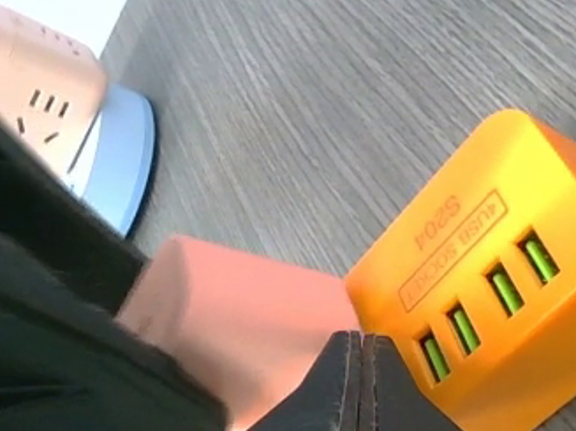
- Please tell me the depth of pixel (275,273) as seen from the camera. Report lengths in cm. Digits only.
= 15.6
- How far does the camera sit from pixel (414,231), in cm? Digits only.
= 15.4
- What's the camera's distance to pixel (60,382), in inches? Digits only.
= 4.8
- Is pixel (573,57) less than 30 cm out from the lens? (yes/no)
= yes
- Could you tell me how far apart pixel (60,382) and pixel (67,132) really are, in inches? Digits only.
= 9.0
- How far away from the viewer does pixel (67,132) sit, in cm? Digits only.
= 33.3
